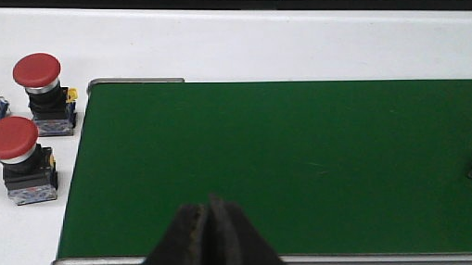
Which lies at the greater depth: the red button at <38, 69> or the green conveyor belt at <338, 167>?
Answer: the red button
I need the width of the red button at <38, 69>. In millimetres, please. Roughly is fine.
Answer: about 37 millimeters
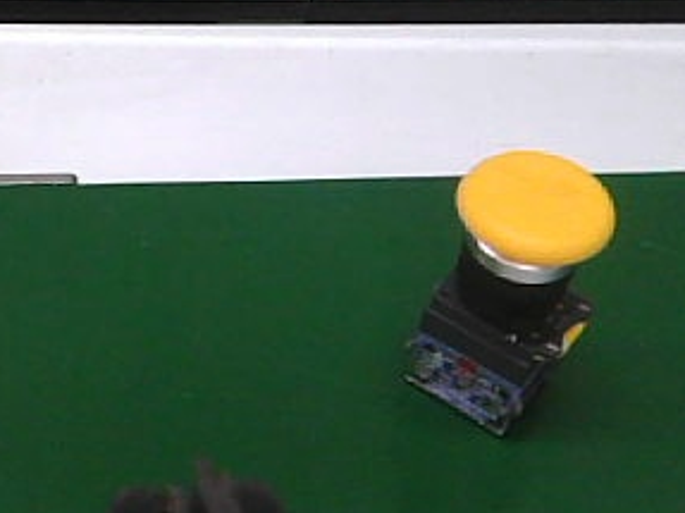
Which lies at the greater depth: the green conveyor belt at <41, 347> or the yellow button at <528, 204>?
Answer: the green conveyor belt
I need the width of the yellow button at <528, 204>. In millimetres, please. Roughly is fine.
Answer: about 37 millimeters
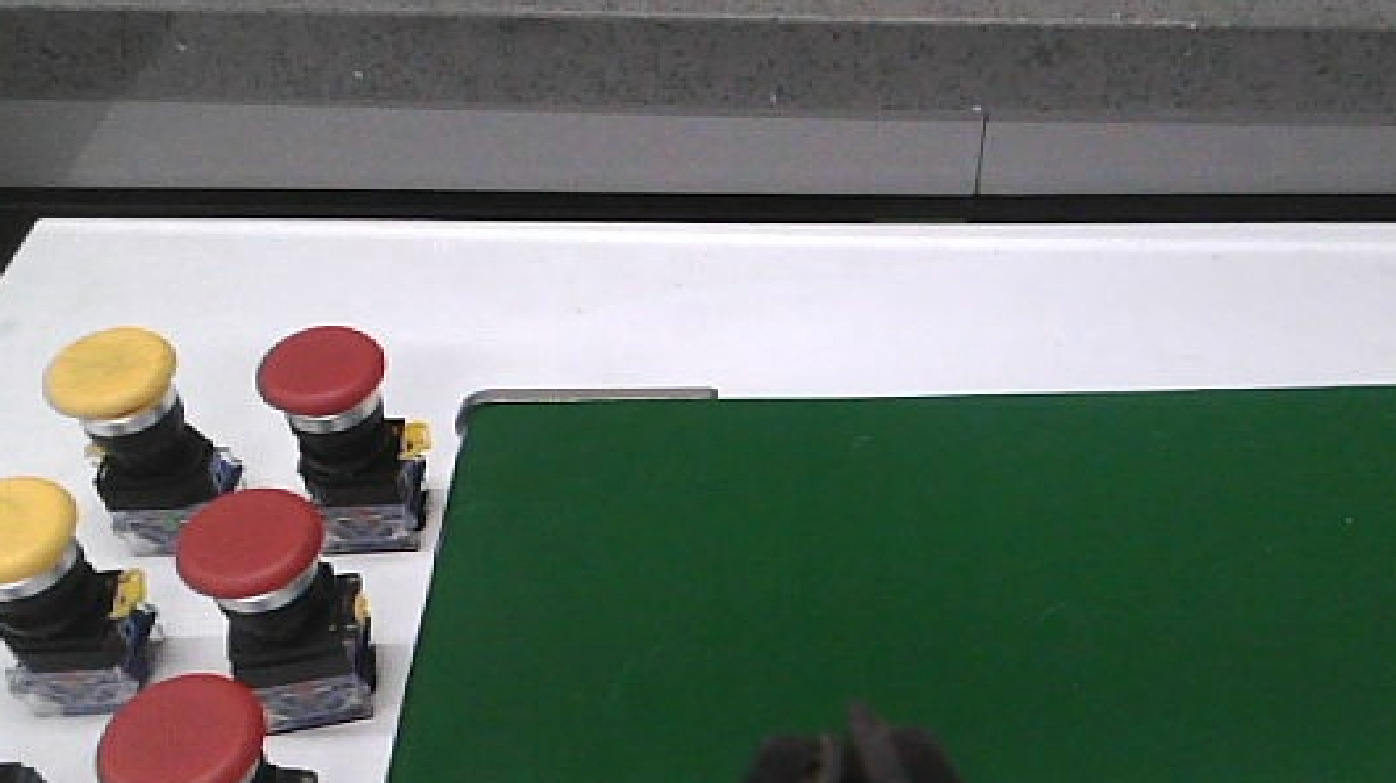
Which lies at the greater depth: the yellow button at <111, 374> or the red button at <182, 742>?
Answer: the yellow button
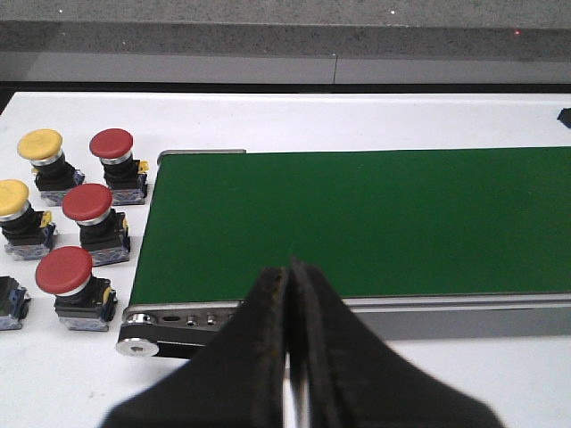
Which lies at the greater depth: the yellow button at <40, 144> or the red button at <64, 269>?
Answer: the yellow button
